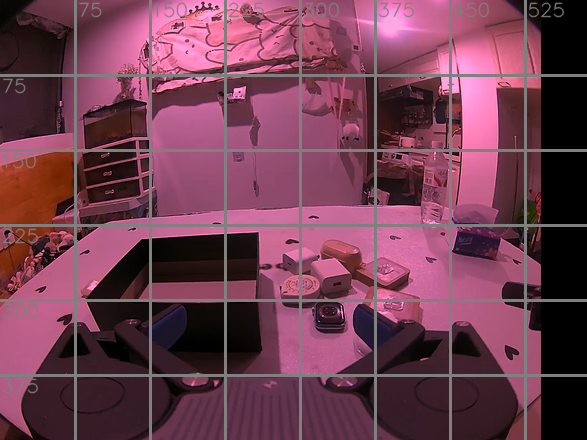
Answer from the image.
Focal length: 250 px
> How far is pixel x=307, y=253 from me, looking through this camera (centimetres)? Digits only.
40
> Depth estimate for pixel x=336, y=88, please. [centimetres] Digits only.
114
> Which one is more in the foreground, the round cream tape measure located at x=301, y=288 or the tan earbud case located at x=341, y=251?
round cream tape measure
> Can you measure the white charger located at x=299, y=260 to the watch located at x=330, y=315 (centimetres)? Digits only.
12
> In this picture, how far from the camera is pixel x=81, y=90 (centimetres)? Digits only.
106
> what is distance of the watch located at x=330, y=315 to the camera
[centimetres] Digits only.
27
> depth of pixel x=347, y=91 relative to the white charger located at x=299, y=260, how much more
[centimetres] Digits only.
77
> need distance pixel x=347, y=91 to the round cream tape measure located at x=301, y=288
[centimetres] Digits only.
118
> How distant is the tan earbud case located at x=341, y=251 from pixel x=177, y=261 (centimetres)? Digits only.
26
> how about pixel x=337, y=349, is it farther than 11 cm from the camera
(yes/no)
Yes.
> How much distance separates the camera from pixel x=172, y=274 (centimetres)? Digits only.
39
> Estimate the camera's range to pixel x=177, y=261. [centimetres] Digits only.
39
